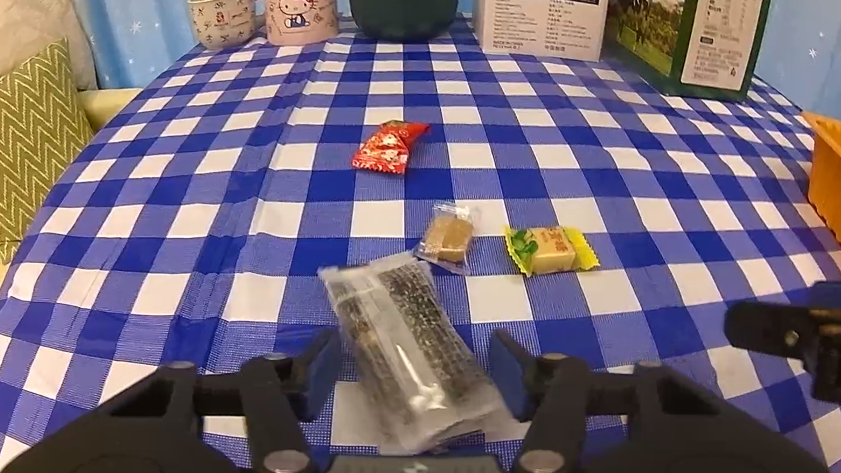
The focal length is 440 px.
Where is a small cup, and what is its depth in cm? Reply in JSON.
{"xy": [223, 16], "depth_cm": 42.3}
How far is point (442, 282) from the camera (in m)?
0.199
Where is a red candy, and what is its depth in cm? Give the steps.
Position in the image: (385, 152)
Endpoints: (371, 135), (408, 156)
Span in the image = √((408 - 371)² + (156 - 135)²) = 43 px
Actual span ≈ 2.6 cm
Distance from the camera = focal length · actual span / span in the image = 440 · 2.6 / 43 = 26.6 cm
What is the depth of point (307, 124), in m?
0.297
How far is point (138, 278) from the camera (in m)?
0.194
